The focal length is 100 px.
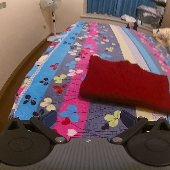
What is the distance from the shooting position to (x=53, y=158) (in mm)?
40

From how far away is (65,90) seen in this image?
433mm

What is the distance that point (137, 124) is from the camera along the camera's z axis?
77mm

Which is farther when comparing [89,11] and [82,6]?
[89,11]

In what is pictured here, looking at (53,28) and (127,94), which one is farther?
(53,28)

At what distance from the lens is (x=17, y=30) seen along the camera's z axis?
988mm

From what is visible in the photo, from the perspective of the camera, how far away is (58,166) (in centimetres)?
3.5

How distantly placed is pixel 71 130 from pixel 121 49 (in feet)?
2.43

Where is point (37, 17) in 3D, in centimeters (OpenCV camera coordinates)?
(-90.8, -127.2, 133.5)

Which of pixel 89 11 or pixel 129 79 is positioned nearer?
pixel 129 79

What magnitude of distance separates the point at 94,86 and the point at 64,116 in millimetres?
177

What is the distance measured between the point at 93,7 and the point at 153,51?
2.09 meters

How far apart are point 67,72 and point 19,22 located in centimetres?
132.5

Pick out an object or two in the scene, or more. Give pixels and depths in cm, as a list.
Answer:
- dark red knit garment [124, 85]: 43.2 cm
- standing fan [54, 21]: 163.8 cm

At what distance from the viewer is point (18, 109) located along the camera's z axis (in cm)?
35.5

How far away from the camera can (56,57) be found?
1.997ft

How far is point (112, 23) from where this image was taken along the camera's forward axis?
5.755 ft

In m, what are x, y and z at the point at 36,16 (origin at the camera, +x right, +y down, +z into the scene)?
(-0.916, -1.263, 1.292)
